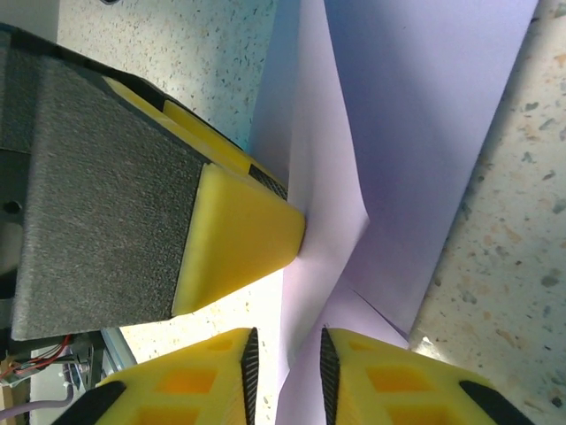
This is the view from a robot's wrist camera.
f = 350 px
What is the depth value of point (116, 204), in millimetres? 70mm
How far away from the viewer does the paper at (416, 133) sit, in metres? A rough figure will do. 0.10m
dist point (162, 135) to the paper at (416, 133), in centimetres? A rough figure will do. 7cm
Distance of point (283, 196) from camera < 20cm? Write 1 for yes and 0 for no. 1
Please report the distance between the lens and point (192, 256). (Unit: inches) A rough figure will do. 3in
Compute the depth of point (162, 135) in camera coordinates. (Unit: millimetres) 68mm
